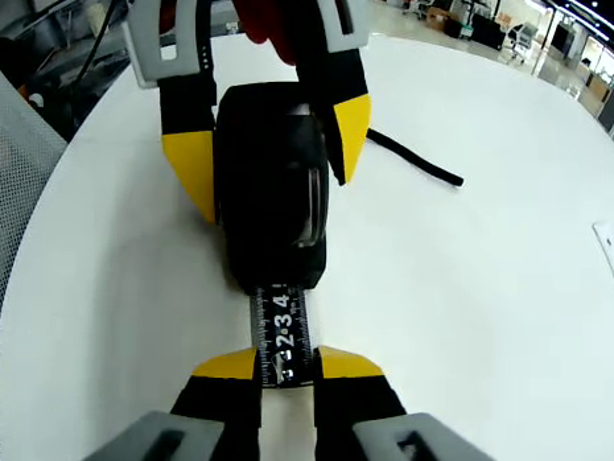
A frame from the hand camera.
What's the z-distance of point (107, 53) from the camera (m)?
0.657 metres or so.
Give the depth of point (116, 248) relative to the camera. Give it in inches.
Looks like 6.0 inches.
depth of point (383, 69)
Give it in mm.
The camera is 317 millimetres from point (383, 69).
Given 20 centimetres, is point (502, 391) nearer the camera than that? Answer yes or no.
yes
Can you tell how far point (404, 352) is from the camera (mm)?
133 millimetres.
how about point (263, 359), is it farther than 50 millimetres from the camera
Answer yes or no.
yes
